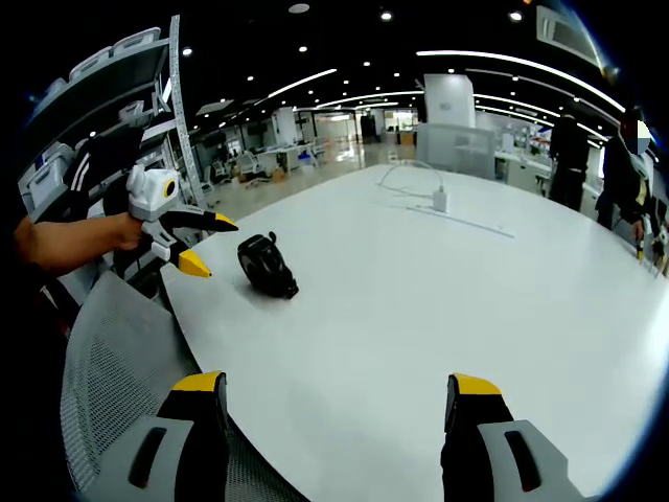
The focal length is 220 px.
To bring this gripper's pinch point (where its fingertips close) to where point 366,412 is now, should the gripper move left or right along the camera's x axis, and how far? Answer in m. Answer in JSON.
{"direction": "right", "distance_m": 0.023}

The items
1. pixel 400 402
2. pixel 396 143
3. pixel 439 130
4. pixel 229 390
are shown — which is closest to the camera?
pixel 400 402

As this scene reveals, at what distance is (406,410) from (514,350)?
0.519 feet

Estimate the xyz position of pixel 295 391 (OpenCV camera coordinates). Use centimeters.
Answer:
(-4.5, 13.3, 20.5)

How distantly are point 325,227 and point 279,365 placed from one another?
0.353 meters

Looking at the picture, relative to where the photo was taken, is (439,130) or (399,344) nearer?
(399,344)

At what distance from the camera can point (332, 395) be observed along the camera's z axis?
19.8cm

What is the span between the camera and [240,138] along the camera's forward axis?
4.506 m

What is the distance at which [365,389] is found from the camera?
20.0 centimetres

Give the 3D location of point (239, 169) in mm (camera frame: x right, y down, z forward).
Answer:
(-2181, -2127, 4248)

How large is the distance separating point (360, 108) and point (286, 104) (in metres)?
1.882

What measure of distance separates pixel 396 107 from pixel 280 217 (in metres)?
5.735

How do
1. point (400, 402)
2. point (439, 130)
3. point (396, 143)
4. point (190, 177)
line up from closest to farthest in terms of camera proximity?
point (400, 402) → point (190, 177) → point (439, 130) → point (396, 143)

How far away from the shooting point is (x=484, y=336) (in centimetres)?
22.5

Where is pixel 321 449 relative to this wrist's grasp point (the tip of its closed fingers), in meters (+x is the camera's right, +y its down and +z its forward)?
(-0.019, 0.105, 0.025)

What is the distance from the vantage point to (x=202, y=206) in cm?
90.7

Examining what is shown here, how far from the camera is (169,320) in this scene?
303 mm

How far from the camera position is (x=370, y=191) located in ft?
2.364

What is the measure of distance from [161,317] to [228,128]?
5.853m

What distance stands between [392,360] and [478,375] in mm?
103

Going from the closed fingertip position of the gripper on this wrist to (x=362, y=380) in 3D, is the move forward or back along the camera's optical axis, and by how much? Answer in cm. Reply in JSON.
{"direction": "forward", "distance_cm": 8.4}

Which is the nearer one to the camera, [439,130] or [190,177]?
[190,177]

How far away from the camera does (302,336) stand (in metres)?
0.266

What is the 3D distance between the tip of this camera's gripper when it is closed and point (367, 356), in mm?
118

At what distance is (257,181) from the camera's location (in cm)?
411.3

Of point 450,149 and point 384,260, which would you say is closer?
point 384,260

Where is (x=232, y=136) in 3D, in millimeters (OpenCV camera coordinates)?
(-2646, -3241, 4407)
